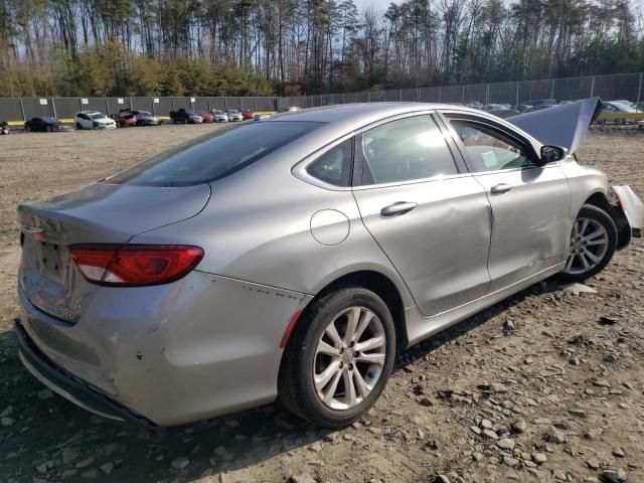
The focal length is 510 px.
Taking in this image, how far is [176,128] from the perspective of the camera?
140 feet

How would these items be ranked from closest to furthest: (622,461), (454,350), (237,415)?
(622,461) → (237,415) → (454,350)

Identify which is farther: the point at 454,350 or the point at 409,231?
the point at 454,350

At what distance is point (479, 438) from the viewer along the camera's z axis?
253 cm

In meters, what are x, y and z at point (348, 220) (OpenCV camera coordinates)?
(0.13, -0.10, 2.51)

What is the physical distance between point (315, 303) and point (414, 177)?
1.05 metres

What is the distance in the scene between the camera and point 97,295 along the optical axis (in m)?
2.06

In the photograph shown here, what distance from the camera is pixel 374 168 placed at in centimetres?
282

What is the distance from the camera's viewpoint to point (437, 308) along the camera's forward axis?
2992 mm

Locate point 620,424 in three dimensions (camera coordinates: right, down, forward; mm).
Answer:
(1532, 938, 2600)

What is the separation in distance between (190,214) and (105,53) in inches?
2807

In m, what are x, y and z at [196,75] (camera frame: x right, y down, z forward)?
(-17.25, -22.80, 69.75)

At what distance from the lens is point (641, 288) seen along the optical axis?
4.34 m

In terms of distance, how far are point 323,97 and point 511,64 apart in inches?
1137

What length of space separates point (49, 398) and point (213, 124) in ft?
164

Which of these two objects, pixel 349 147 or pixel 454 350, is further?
pixel 454 350

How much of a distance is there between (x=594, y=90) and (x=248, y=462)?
41.4m

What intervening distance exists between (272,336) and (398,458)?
0.86 m

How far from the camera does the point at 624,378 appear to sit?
300 centimetres

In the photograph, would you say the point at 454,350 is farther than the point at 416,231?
Yes

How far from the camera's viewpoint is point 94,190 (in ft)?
8.92

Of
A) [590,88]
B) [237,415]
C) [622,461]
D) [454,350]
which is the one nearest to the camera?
[622,461]

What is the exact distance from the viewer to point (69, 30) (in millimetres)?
77375
